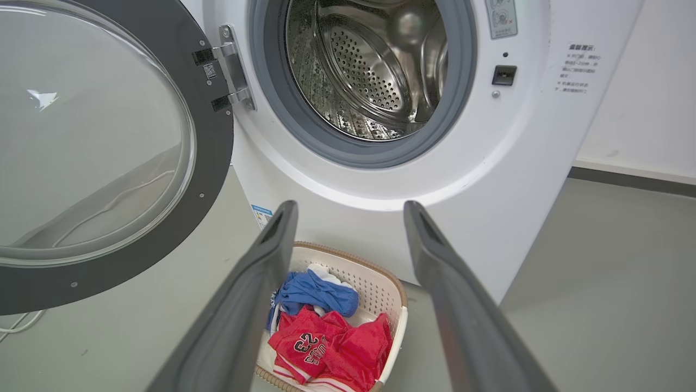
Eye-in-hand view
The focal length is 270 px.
The spot at column 86, row 238 appears at a camera distance of 390 mm.
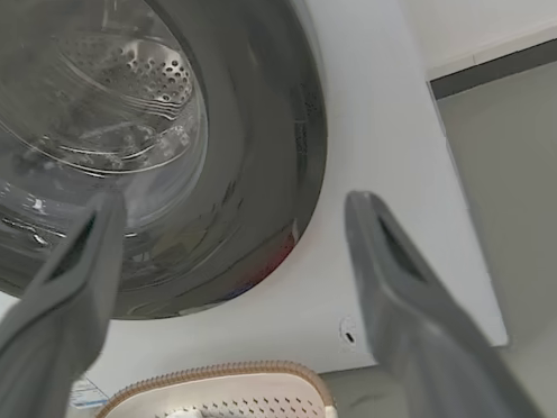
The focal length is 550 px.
The spot at column 279, row 229 appears at a camera distance of 472 mm.
